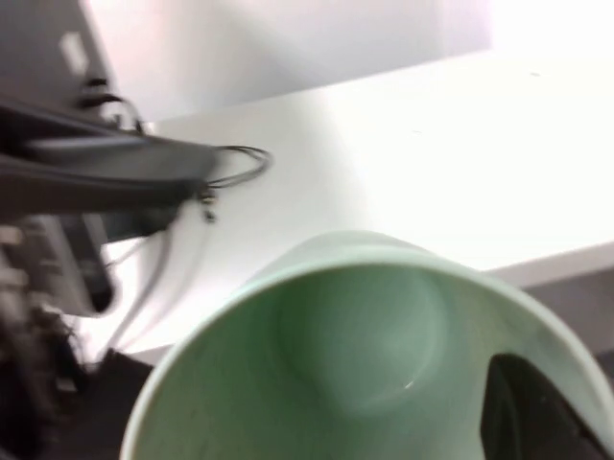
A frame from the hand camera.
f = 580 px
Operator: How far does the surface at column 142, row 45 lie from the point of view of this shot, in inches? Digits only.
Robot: 43.4
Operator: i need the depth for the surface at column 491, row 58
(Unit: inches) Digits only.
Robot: 39.5
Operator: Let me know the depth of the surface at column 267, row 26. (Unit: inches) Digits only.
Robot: 44.5
